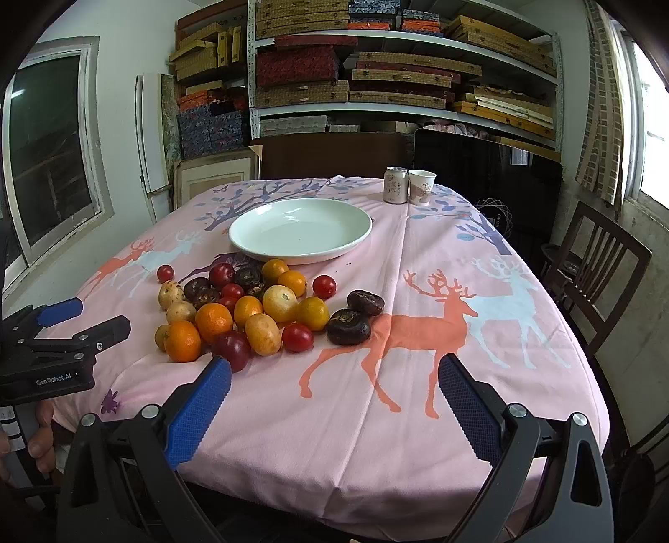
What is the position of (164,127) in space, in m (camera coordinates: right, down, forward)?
(-1.146, -1.050, 1.188)

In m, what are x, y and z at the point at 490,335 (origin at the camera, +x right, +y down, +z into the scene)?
(0.178, 0.059, 0.256)

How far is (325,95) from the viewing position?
1116mm

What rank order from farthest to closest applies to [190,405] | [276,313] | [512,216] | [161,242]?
[512,216]
[161,242]
[276,313]
[190,405]

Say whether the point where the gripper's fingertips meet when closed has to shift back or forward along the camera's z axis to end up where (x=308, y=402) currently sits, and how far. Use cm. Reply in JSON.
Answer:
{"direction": "forward", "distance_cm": 7.2}

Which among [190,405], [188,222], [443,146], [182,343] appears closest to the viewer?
[190,405]

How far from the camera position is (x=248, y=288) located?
1.046 feet

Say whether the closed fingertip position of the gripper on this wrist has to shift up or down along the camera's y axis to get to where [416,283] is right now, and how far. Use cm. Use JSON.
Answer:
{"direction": "up", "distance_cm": 3.9}

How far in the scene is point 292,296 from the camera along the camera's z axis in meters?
0.293

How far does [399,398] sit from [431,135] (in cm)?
131.6

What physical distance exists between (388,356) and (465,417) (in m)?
0.167

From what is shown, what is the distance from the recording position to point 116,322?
0.445 ft

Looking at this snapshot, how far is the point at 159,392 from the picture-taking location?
7.55 inches

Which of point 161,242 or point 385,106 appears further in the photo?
point 385,106

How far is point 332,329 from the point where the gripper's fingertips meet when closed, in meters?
0.134

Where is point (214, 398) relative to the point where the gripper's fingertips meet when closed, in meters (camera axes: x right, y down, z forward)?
(-0.051, 0.010, -0.038)

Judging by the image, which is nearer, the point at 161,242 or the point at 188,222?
the point at 161,242

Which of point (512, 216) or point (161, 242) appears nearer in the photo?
point (161, 242)

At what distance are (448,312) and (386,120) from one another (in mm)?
1428

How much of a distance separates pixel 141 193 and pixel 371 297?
1646 millimetres

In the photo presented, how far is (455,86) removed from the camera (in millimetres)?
1057

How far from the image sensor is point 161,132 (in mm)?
1179

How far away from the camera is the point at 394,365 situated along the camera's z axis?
0.235 metres

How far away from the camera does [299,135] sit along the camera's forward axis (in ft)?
4.172

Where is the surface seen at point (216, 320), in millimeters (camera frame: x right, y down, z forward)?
(-124, 37, 244)

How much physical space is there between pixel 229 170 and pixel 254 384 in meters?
1.478

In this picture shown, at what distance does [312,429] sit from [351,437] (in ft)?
0.100
